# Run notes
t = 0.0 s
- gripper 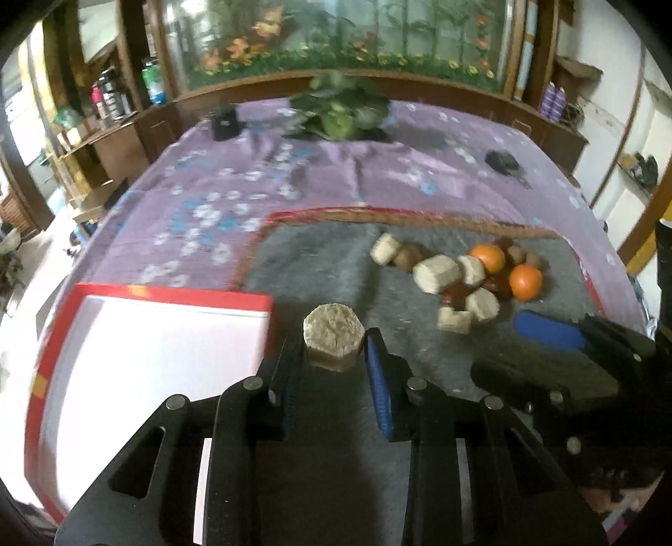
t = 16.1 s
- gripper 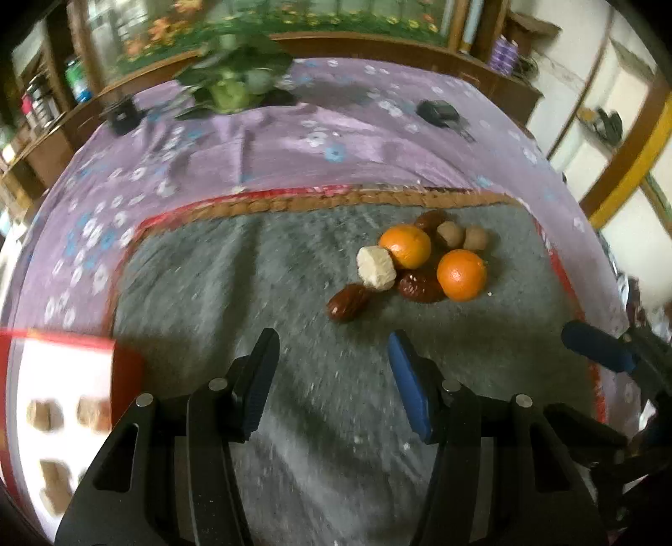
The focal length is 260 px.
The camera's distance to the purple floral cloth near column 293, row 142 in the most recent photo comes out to 0.238 m.
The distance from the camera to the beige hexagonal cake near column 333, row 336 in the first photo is 0.109 m.
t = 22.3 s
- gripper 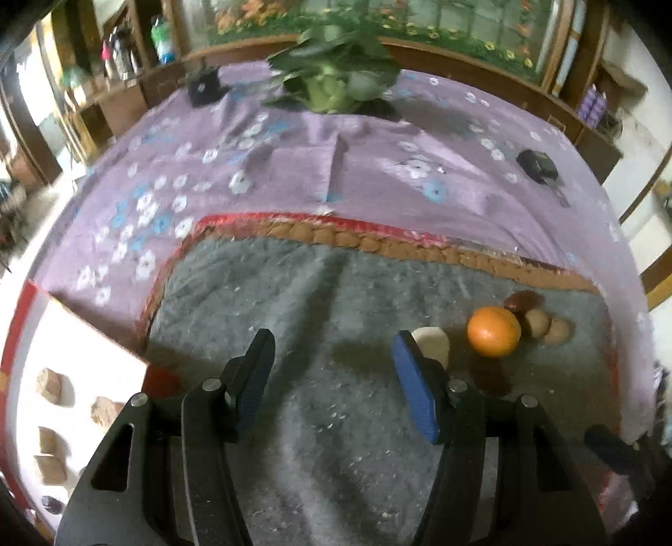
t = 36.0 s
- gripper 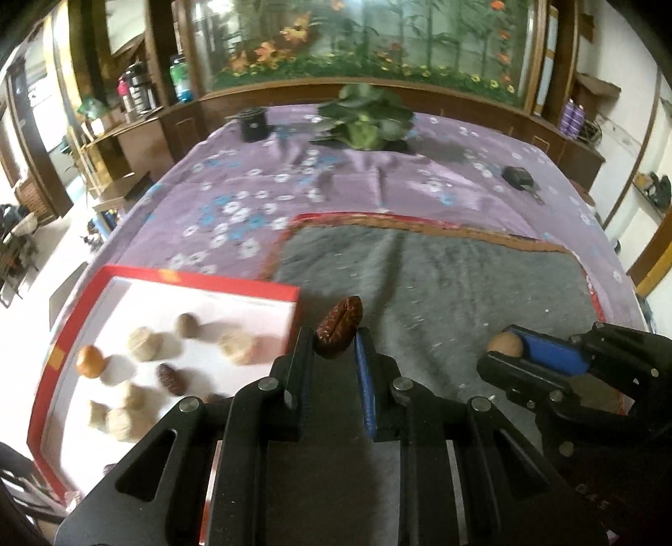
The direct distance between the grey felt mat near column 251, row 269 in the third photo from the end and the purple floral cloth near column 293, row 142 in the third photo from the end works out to 0.151 m.
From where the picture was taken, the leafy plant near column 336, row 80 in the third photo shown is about 0.225 m away.
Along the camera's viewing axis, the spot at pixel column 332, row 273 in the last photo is 0.233 m out.
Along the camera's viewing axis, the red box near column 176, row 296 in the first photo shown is 0.181 m out.
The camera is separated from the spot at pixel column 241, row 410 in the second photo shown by 0.069 m.
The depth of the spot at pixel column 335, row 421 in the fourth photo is 0.153 m.
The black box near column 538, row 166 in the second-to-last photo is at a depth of 0.220 m.
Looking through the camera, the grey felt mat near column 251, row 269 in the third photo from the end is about 0.164 m away.
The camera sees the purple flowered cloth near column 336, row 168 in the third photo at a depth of 0.216 m.
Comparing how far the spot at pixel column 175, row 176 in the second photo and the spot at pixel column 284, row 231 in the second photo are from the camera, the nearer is the spot at pixel column 284, row 231 in the second photo.
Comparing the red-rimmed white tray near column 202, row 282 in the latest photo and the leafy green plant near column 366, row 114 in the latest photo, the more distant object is the leafy green plant.
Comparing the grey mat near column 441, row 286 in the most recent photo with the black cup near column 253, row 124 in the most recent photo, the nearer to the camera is the grey mat.
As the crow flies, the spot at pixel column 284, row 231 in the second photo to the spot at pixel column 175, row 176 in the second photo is 0.151 m.
